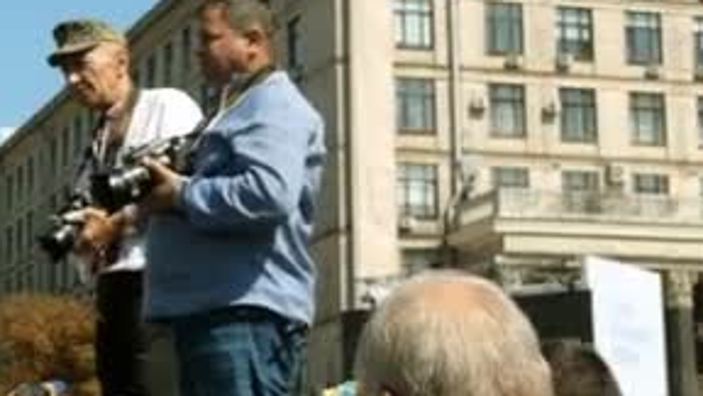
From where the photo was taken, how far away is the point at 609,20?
235ft

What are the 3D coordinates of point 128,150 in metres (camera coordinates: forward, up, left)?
(7.36, 0.17, 0.80)

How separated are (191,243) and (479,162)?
62.0m

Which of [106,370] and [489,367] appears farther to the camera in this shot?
[106,370]

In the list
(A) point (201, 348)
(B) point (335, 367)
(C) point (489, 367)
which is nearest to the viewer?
(C) point (489, 367)

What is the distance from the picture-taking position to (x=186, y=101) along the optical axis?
7.89m

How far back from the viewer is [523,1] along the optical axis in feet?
232

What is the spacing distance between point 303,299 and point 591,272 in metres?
8.50

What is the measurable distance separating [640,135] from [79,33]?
2536 inches

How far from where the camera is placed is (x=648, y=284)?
1616cm

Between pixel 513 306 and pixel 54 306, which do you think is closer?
pixel 513 306

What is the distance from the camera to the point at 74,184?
7.70 metres

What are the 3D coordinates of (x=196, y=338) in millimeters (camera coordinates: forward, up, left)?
(6900, -472, 521)

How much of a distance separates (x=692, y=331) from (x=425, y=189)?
9748 mm

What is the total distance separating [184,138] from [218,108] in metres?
0.18

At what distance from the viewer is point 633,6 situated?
7206 cm

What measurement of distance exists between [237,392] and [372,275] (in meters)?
59.6

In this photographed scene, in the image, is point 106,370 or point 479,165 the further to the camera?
point 479,165

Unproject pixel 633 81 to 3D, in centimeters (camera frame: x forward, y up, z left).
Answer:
(7147, 403, -977)

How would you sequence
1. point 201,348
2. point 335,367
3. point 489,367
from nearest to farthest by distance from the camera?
1. point 489,367
2. point 201,348
3. point 335,367

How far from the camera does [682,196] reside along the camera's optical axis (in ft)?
226

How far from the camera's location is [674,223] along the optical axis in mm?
65932

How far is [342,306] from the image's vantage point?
69.1m
